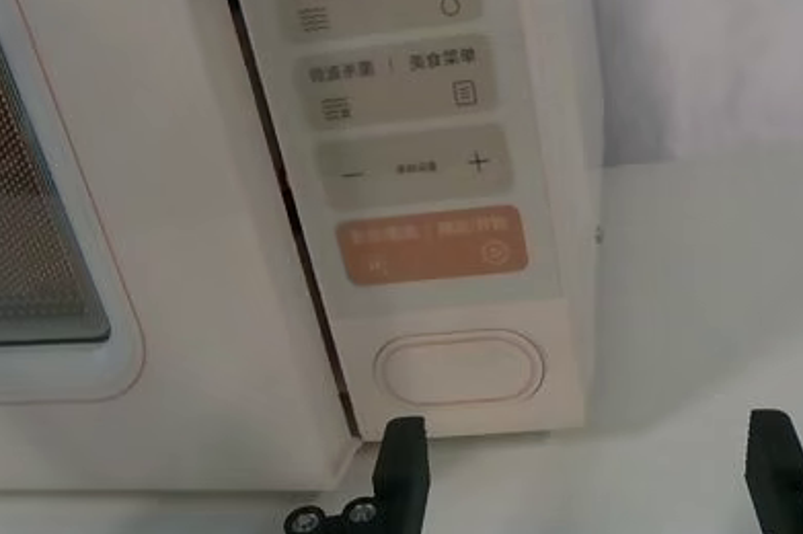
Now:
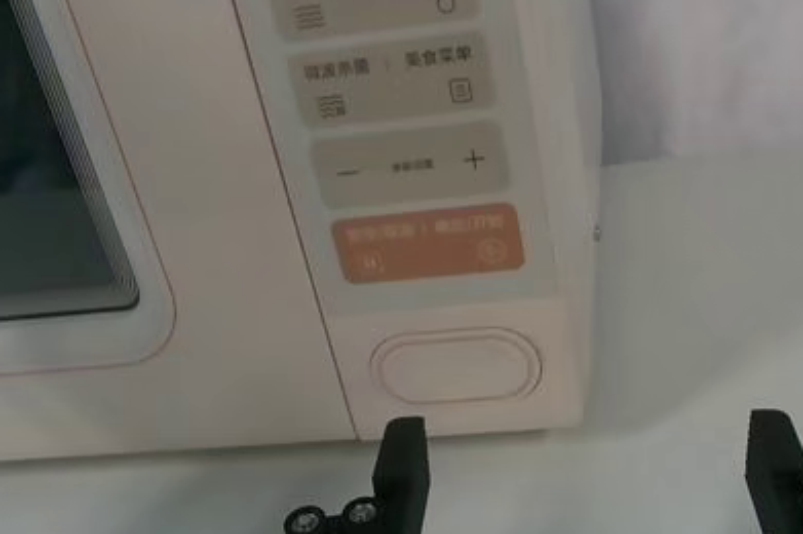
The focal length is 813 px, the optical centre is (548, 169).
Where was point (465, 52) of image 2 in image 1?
[468, 54]
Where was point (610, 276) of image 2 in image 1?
[612, 277]
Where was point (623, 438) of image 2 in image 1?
[624, 439]
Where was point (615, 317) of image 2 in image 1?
[616, 318]
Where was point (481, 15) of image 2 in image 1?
[485, 17]
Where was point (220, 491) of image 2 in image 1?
[223, 492]
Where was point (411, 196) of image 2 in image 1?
[415, 197]
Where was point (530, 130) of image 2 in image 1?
[534, 132]
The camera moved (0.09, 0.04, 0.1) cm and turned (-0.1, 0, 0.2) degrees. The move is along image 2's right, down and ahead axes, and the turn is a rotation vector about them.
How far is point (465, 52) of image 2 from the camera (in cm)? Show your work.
In image 1: (468, 54)
Lens distortion: small
Corrected for the turn = (468, 54) rotated by (0.1, 0, -0.2) degrees = (468, 53)
Disparity in x = 468 − 465 = 3 px, too small to triangulate
Depth ≈ 22.6 cm
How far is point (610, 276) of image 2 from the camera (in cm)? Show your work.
In image 1: (612, 277)
Lens distortion: small
Corrected for the turn = (612, 277) rotated by (0.1, 0, -0.2) degrees = (612, 275)
Disparity in x = 612 − 610 = 2 px, too small to triangulate
Depth ≈ 39.3 cm
